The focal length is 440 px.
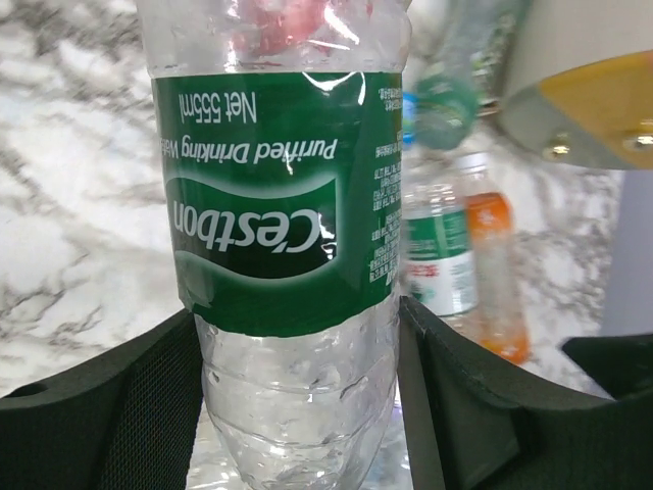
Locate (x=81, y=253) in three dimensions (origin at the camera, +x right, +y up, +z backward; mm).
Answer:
(-156, -6, -280)

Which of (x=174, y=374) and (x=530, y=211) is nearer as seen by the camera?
(x=174, y=374)

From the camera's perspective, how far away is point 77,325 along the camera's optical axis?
0.280 meters

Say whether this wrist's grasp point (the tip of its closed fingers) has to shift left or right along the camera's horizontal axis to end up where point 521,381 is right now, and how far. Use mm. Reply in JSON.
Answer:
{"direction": "right", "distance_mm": 43}

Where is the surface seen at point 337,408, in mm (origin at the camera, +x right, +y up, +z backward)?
(3, -40, -108)

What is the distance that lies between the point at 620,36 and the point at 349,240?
35.5 cm

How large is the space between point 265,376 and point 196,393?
1.19 inches

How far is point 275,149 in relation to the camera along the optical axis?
0.084m

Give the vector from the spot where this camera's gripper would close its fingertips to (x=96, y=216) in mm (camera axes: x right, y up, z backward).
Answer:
(-141, 39, -135)

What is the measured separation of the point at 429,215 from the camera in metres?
0.379

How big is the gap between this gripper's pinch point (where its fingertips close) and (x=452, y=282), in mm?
265

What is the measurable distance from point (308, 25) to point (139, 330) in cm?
27.2

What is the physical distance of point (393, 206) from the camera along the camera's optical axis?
104mm

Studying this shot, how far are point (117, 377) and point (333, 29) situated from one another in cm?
7.7

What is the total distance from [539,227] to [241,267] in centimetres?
55.6

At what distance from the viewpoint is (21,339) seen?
10.40 inches

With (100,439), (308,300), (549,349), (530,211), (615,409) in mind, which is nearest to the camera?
(615,409)

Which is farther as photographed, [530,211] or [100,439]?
[530,211]

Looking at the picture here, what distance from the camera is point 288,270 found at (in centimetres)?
9.1

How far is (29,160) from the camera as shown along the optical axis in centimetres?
26.3

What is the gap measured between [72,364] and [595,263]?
0.674 m

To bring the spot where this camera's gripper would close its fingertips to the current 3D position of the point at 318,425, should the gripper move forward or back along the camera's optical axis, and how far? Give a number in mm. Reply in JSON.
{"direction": "back", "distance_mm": 41}

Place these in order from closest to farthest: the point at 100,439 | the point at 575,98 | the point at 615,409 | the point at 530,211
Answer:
the point at 615,409 < the point at 100,439 < the point at 575,98 < the point at 530,211

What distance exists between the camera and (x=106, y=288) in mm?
289

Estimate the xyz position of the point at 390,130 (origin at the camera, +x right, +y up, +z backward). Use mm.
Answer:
(14, 25, -97)

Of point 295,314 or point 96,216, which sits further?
point 96,216

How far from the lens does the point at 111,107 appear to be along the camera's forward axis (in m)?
0.286
